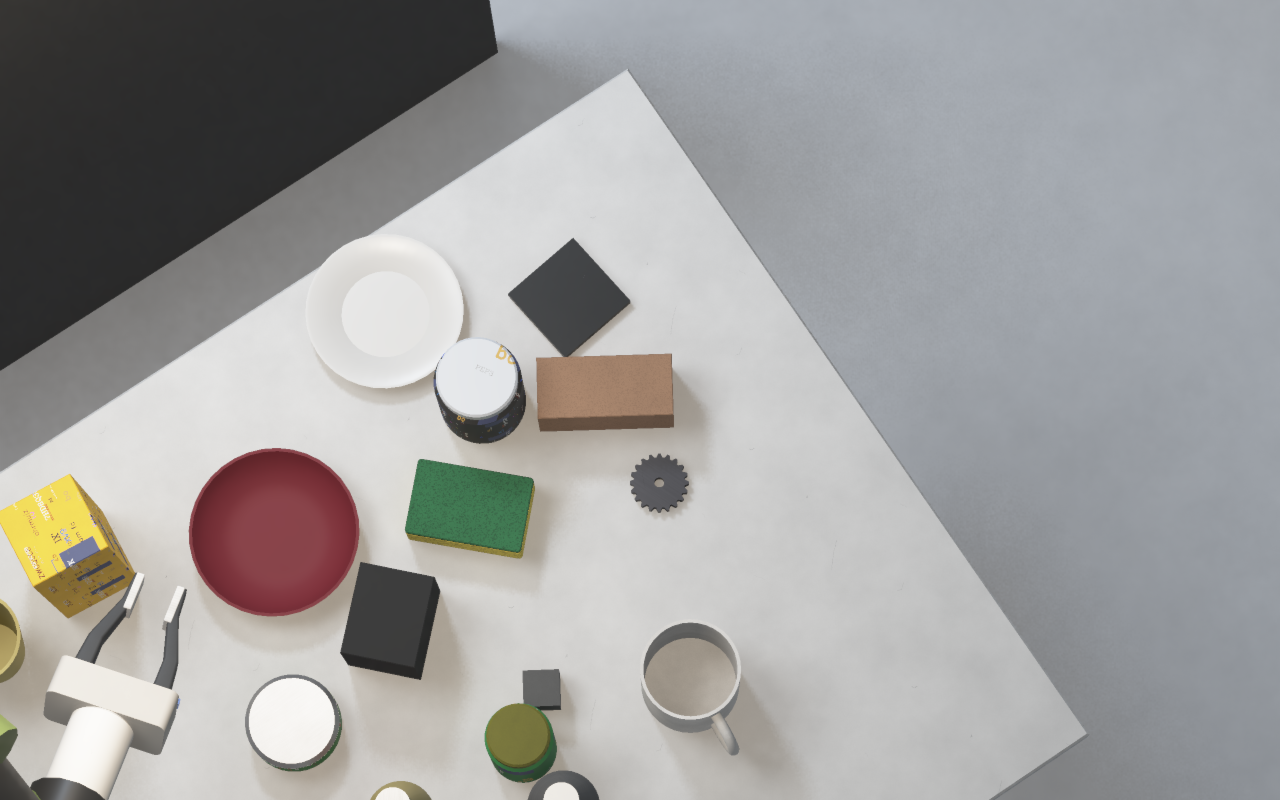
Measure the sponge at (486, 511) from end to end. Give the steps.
Real span: about 10.9 cm
Opposite edges: (411, 498), (529, 519)
Apparent span = sqrt((529 - 411)^2 + (519 - 498)^2) = 120 px
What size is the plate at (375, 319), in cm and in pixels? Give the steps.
Real span: about 14.6 cm
Opposite edges: (335, 372), (431, 248)
Apparent span = sqrt((431 - 335)^2 + (372 - 248)^2) = 157 px
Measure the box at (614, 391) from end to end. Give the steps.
Real span: about 12.2 cm
Opposite edges: (537, 394), (672, 390)
Apparent span = sqrt((672 - 537)^2 + (394 - 390)^2) = 135 px
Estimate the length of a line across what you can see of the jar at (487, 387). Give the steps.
Real span: about 7.7 cm
Opposite edges: (437, 398), (522, 381)
Apparent span = sqrt((522 - 437)^2 + (398 - 381)^2) = 87 px
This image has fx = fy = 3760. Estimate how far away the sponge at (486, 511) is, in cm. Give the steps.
Distance = focal length * real span / apparent span = 3760 * 10.9 / 120 = 341.5 cm
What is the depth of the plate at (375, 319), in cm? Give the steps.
Distance = focal length * real span / apparent span = 3760 * 14.6 / 157 = 349.7 cm
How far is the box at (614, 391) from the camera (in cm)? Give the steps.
Distance = focal length * real span / apparent span = 3760 * 12.2 / 135 = 339.8 cm
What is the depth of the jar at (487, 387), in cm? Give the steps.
Distance = focal length * real span / apparent span = 3760 * 7.7 / 87 = 332.8 cm
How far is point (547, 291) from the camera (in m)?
3.471
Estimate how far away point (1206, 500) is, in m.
4.256
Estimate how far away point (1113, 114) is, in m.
4.349
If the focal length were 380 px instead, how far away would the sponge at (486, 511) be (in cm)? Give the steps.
Distance = focal length * real span / apparent span = 380 * 10.9 / 120 = 34.5 cm
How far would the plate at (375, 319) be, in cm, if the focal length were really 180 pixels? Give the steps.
Distance = focal length * real span / apparent span = 180 * 14.6 / 157 = 16.7 cm
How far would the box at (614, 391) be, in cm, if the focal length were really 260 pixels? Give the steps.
Distance = focal length * real span / apparent span = 260 * 12.2 / 135 = 23.5 cm
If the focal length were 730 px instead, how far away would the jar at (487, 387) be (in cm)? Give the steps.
Distance = focal length * real span / apparent span = 730 * 7.7 / 87 = 64.6 cm
